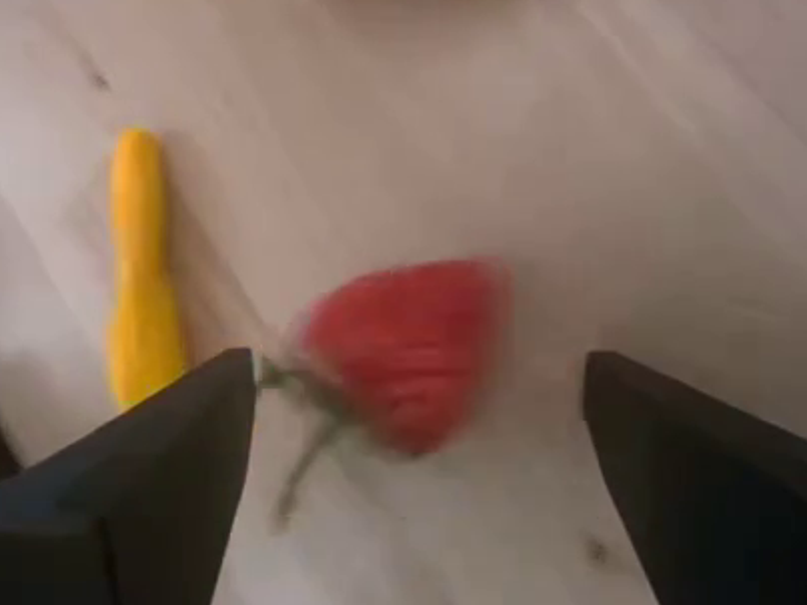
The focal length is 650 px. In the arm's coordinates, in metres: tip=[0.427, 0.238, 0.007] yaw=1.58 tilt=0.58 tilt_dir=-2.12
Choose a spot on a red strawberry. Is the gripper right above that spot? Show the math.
Red strawberry: at (405, 349)
Where the gripper would land: (437, 371)
Error right in the picture ≈ -0.005 m
Error up in the picture ≈ 0.003 m
Picture right, in the arm's axes = (cos(yaw), sin(yaw)) = (cos(1.58), sin(1.58)) = (-0.009, 1.000)
Picture up, in the arm's axes = (-sin(yaw), cos(yaw)) = (-1.000, -0.009)
Move = error right * picture right + error up * picture up = -0.005 * (-0.009, 1.000) + 0.003 * (-1.000, -0.009) = (-0.003, -0.005) m
Goal = tip + move = (0.427, 0.238) + (-0.003, -0.005) = (0.424, 0.233) m
Length of the move = sqrt((-0.003)^2 + (-0.005)^2) = 0.006 m
Lined up (within 0.02 m)? 0.006 < 0.02, so yes
